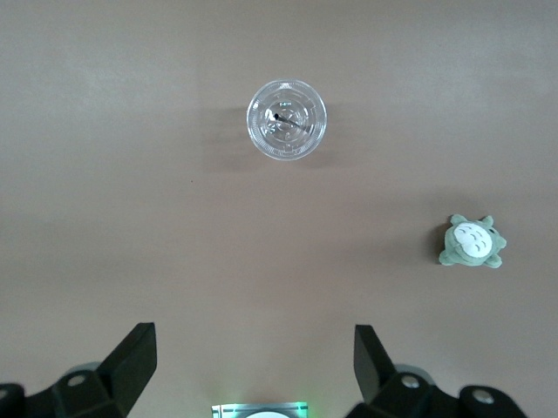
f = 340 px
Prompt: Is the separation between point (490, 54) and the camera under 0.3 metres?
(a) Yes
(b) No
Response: b

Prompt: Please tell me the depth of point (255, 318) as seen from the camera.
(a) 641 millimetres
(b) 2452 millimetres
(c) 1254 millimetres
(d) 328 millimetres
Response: a

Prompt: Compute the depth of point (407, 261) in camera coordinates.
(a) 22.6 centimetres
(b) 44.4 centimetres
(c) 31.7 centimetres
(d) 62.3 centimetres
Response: d

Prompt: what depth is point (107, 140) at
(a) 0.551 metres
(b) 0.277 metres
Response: a

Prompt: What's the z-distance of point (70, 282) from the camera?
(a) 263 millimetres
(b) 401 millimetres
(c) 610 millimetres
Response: c

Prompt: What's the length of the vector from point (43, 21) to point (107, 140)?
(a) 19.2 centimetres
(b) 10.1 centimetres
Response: a

